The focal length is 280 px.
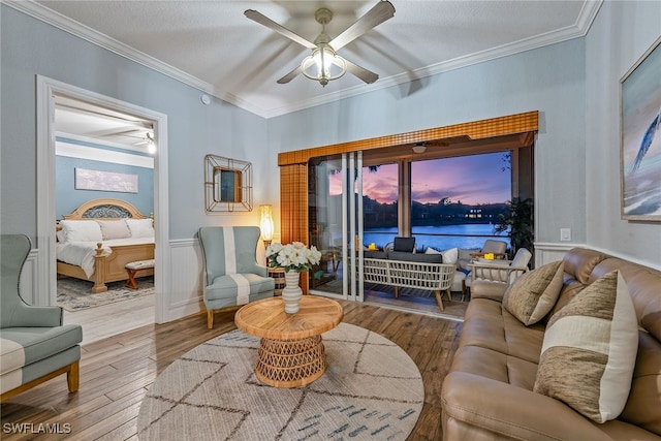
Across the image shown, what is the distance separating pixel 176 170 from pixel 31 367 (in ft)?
7.34

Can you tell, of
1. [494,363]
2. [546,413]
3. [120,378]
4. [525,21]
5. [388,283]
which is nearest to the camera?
[546,413]

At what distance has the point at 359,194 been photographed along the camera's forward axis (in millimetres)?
4066

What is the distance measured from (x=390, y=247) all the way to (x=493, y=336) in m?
4.16

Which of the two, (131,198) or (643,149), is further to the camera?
(131,198)

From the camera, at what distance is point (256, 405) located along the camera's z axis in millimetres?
1806

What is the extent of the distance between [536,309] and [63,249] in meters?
6.83

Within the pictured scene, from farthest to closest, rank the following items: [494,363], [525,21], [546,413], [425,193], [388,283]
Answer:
1. [425,193]
2. [388,283]
3. [525,21]
4. [494,363]
5. [546,413]

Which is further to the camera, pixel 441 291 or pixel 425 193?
pixel 425 193

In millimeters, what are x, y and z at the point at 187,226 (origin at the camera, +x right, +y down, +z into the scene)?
(-1766, 77, 3504)

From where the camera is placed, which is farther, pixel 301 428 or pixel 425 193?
pixel 425 193

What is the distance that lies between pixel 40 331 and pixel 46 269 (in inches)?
31.5

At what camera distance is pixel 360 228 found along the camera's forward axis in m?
4.09

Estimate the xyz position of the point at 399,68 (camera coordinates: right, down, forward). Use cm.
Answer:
(80, -178, 332)

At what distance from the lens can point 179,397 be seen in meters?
1.89

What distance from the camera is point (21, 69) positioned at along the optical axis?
2.29 m

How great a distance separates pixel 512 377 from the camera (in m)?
1.33

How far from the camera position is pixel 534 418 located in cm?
89

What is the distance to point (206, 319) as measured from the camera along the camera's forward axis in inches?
131

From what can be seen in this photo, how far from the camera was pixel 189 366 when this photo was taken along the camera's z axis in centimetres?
228

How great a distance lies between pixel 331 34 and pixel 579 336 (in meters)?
2.91

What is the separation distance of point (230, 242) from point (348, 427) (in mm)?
2682

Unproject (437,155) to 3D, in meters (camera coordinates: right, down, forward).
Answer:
(2.25, -1.37, 5.97)
